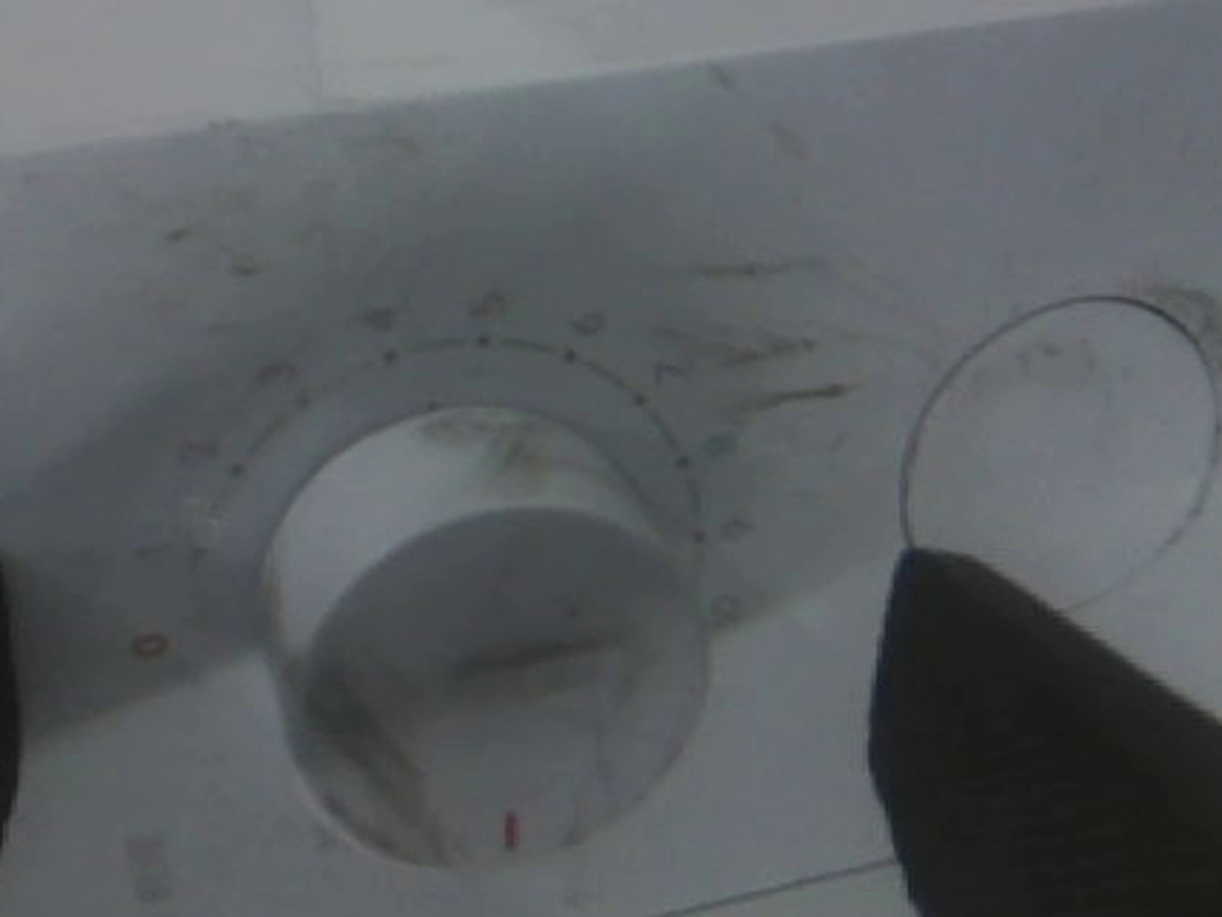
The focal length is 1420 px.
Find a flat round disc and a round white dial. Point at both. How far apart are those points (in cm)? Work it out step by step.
Flat round disc: at (1063, 447), depth ≈ 14.4 cm
Round white dial: at (486, 615), depth ≈ 11.6 cm
Gap across the image ≈ 6.0 cm
Depth gap = 14.4 - 11.6 = 2.8 cm
Straight-line distance = √(gap across the image² + depth gap²) = √(6.0² + 2.8²) = 6.6 cm
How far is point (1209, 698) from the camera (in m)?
0.161
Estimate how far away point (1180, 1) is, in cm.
13.2
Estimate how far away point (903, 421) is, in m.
0.139
